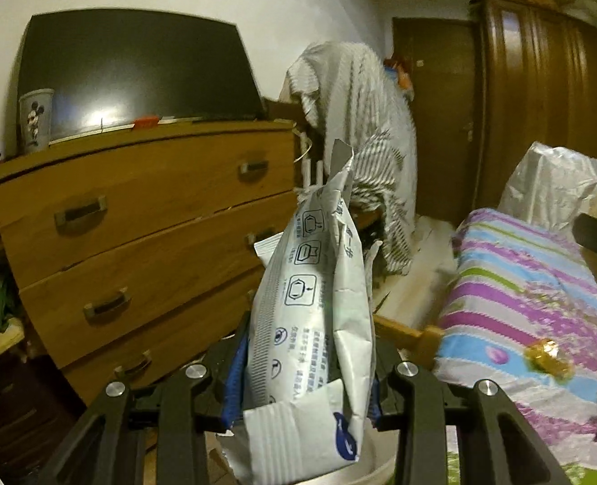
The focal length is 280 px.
Input: Tell me how far it is between the spot at pixel (x=107, y=113) and the spot at pixel (x=170, y=229). [inches] No need to be exact.
Output: 14 inches
Input: Tell me how far it is between the spot at pixel (x=477, y=307) and the spot at pixel (x=509, y=406). [inches] No need to be exact.
Output: 19 inches
Input: Tell me how far it is between the spot at pixel (x=384, y=100) and the spot at pixel (x=388, y=425). [inches] No need to be exact.
Output: 60 inches
Input: Estimate the camera's range to the spot at pixel (x=107, y=113). [inches] No need to be exact.
Output: 20 inches
Input: which one is more distant the spot at pixel (x=170, y=229) or the spot at pixel (x=509, y=406)
Output: the spot at pixel (x=170, y=229)
